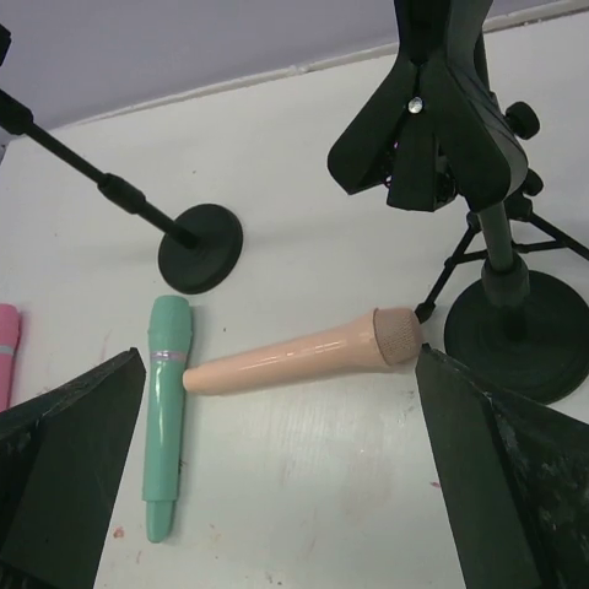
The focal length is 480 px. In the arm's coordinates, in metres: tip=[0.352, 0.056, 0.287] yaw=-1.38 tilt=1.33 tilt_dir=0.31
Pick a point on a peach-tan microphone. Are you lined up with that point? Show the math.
Peach-tan microphone: pixel (382, 340)
Spot straight below the gripper: (440, 453)
Gap right in the image ≈ -0.027 m
Gap up in the image ≈ 0.082 m
Image right, in the arm's axes = (cos(yaw), sin(yaw)) = (cos(-1.38), sin(-1.38)) = (0.190, -0.982)
Image up, in the arm's axes = (-sin(yaw), cos(yaw)) = (0.982, 0.190)
Move = gap right × image right + gap up × image up = -0.027 × (0.190, -0.982) + 0.082 × (0.982, 0.190) = (0.075, 0.042) m
Goal = tip + move = (0.352, 0.056) + (0.075, 0.042) = (0.427, 0.098) m
Distance to move = √(0.075² + 0.042²) = 0.086 m
Lined up (within 0.02 m)? 0.086 ≥ 0.02, so no
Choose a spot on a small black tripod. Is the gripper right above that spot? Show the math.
Small black tripod: pixel (518, 214)
Spot straight below the gripper: (440, 453)
Gap right in the image ≈ 0.085 m
Gap up in the image ≈ 0.141 m
Image right, in the arm's axes = (cos(yaw), sin(yaw)) = (cos(-1.38), sin(-1.38)) = (0.190, -0.982)
Image up, in the arm's axes = (-sin(yaw), cos(yaw)) = (0.982, 0.190)
Move = gap right × image right + gap up × image up = 0.085 × (0.190, -0.982) + 0.141 × (0.982, 0.190) = (0.155, -0.057) m
Goal = tip + move = (0.352, 0.056) + (0.155, -0.057) = (0.507, -0.001) m
Distance to move = √(0.155² + (-0.057)²) = 0.165 m
Lined up (within 0.02 m)? 0.165 ≥ 0.02, so no
